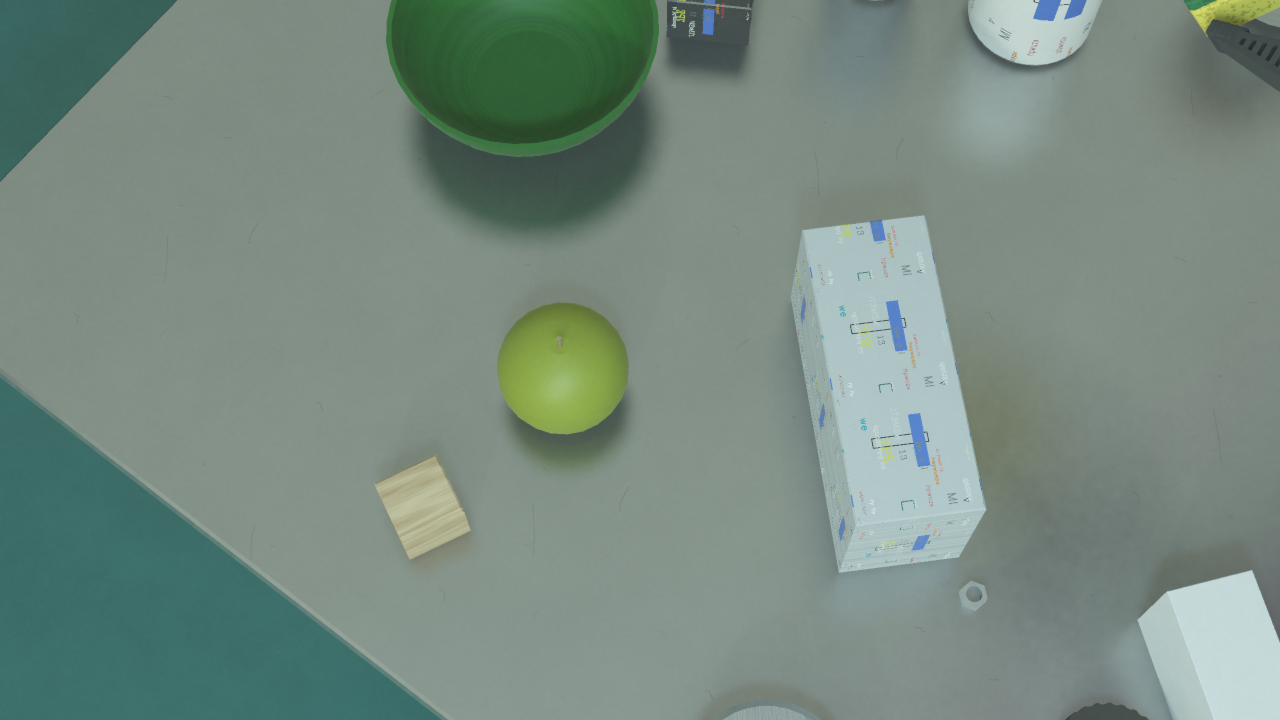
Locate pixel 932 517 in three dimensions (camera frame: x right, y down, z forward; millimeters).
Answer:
(143, 77, 897)

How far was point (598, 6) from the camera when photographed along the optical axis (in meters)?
1.082

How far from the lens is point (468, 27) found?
108.9 cm

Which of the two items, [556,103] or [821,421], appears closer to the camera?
[821,421]

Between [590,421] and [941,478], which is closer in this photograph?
[941,478]

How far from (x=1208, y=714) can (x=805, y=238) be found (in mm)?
308

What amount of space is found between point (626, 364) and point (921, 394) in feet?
0.525

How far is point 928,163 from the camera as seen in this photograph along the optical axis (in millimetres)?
1065

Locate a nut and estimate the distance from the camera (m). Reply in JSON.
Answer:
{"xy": [974, 587], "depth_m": 0.968}

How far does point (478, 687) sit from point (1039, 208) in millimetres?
417

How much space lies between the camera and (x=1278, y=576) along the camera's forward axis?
97.3 centimetres

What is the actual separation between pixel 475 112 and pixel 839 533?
33.0 cm

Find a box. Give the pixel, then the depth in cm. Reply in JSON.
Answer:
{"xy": [884, 394], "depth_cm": 91.7}

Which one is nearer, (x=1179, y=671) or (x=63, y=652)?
(x=1179, y=671)

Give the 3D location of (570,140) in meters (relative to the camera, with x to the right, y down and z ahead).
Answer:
(-0.038, -0.120, 1.009)

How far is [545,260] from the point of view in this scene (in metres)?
1.044

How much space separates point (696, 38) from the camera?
109.3cm

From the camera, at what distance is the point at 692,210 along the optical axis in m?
1.055

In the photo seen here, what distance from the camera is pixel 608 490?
99.4 cm
